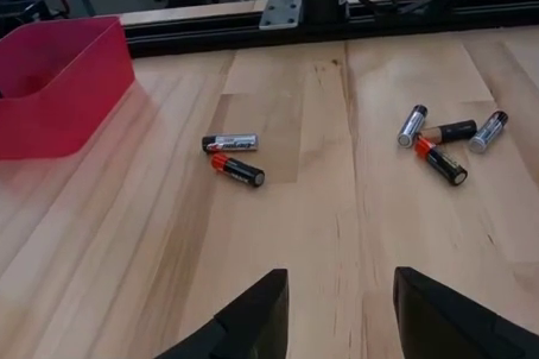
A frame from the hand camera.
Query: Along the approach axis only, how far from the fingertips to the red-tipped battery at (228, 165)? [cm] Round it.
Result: The red-tipped battery at (228, 165) is 22 cm ahead.
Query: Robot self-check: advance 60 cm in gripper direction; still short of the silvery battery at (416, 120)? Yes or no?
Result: no
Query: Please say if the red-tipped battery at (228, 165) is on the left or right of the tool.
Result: From what I can see, left.
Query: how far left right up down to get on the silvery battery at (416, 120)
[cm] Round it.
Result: That's 8 cm right and 2 cm up.
